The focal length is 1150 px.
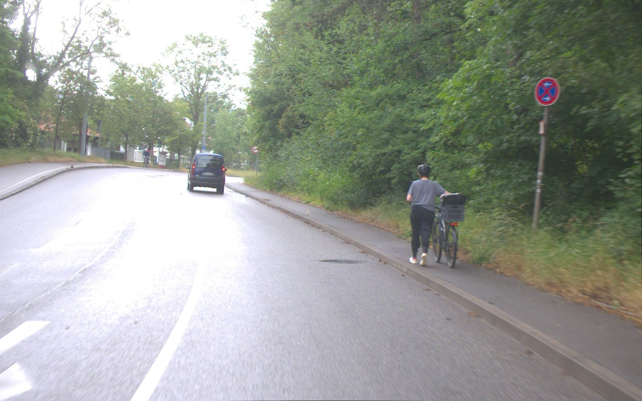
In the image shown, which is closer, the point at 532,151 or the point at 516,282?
the point at 516,282

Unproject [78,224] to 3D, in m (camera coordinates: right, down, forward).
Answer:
(-5.55, 0.64, 26.47)

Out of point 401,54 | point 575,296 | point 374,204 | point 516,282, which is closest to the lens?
point 575,296

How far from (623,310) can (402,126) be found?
16.6 metres

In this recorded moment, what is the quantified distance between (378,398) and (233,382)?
1.25m

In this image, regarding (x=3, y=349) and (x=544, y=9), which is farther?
(x=544, y=9)

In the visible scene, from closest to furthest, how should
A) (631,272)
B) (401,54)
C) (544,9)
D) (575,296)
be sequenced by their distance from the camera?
(631,272), (575,296), (544,9), (401,54)

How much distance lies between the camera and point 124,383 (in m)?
8.52

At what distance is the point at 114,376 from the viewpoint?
8.72 meters

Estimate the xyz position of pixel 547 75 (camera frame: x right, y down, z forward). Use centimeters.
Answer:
(338, -178, 1695)

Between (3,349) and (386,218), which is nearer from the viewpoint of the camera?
(3,349)

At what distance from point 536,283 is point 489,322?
3188 mm

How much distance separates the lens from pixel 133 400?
309 inches

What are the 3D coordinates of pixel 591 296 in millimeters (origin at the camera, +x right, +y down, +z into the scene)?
(3195, 1169, 13423)

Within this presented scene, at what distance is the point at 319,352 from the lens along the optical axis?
10.0m

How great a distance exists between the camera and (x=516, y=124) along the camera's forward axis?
1873 cm

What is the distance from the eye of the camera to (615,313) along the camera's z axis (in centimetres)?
1208

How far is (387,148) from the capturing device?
90.1 feet

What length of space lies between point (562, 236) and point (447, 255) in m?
3.17

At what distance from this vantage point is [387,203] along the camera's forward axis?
32167 millimetres

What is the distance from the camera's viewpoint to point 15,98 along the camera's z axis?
6498 centimetres

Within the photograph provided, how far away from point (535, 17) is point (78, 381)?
10652mm

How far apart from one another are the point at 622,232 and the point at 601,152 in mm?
5761
